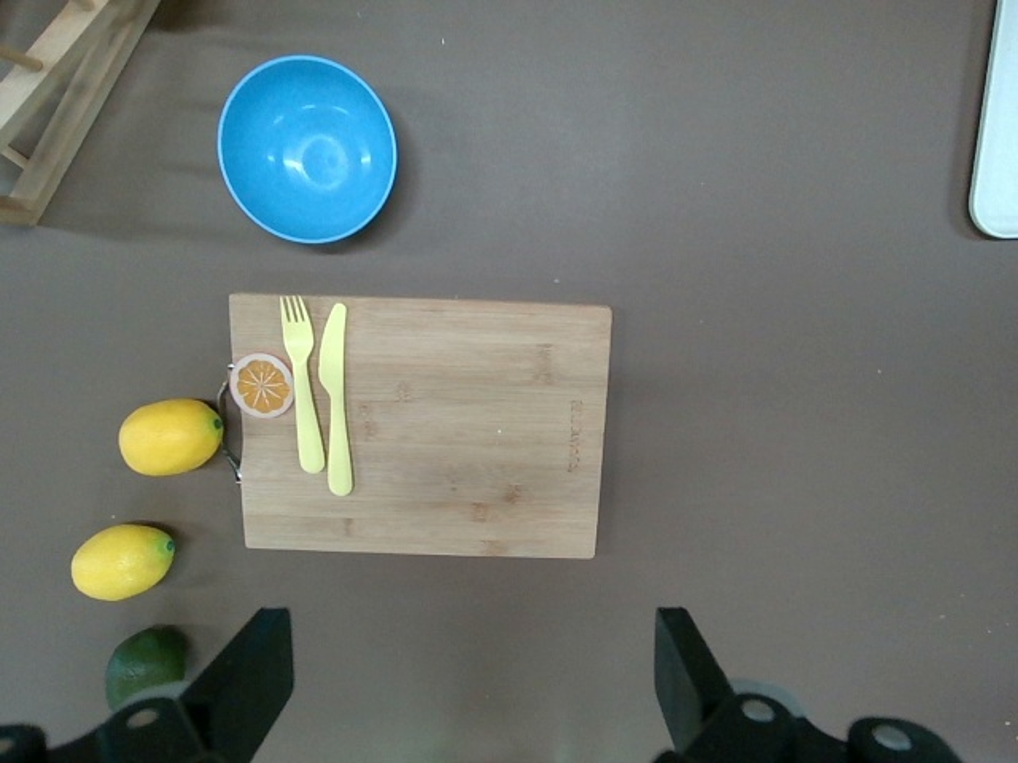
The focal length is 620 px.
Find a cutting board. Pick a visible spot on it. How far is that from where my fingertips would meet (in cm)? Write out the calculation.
Where the fingertips would meet: at (475, 621), depth ≈ 16.4 cm
Cutting board: at (474, 398), depth ≈ 54.7 cm
Forward = object depth - fingertip depth = 54.7 - 16.4 = 38.3 cm
Right of the fingertips ≈ -2.4 cm
Down from the fingertips ≈ -5.4 cm
Distance = sqrt(forward^2 + right^2 + down^2) = sqrt(38.3^2 + (-2.4)^2 + (-5.4)^2) = 38.8 cm
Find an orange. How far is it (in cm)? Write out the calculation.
Position in the image: (260, 377)
Edge pixels: (260, 353), (260, 417)
Apparent size = 417 - 353 = 64 px
Real size ≈ 5.7 cm
Depth = focal length * real size / apparent size = 620 * 5.7 / 64 = 55.2 cm
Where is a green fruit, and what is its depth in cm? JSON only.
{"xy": [147, 660], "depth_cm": 55.8}
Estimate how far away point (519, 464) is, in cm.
56.1
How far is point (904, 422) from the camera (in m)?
0.568
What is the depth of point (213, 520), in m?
0.580
